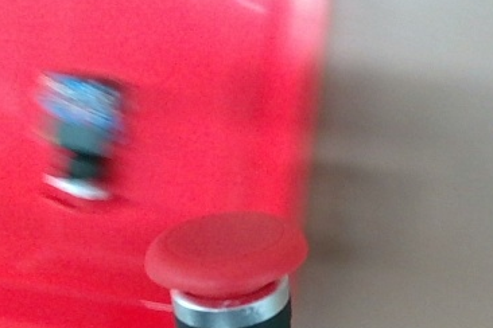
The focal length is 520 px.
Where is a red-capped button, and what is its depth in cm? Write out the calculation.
Location: (216, 257)
Edges: (148, 274), (302, 236)
Size in pixels = √((302 − 148)² + (274 − 236)²) = 159 px
True size ≈ 4.3 cm
Distance = focal length × true size / size in pixels = 520 × 4.3 / 159 = 14.1 cm
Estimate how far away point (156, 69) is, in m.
0.30
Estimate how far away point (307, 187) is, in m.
0.32
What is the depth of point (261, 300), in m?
0.14
